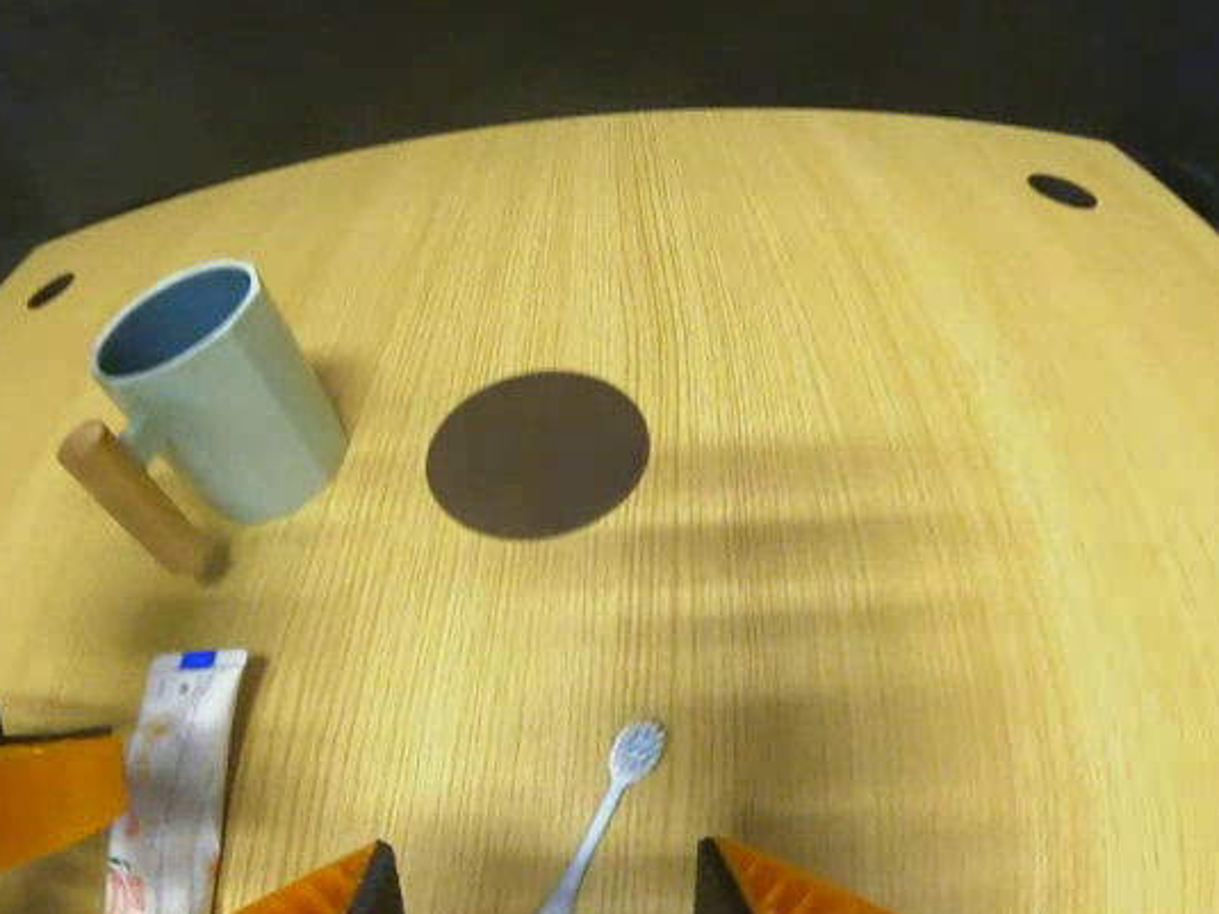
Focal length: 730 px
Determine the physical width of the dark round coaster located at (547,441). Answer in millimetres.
86 millimetres
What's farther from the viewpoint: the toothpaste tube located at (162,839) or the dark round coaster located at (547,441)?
The dark round coaster
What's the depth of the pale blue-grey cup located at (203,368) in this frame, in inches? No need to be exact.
9 inches
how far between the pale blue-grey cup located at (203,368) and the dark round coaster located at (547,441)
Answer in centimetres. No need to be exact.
13 centimetres
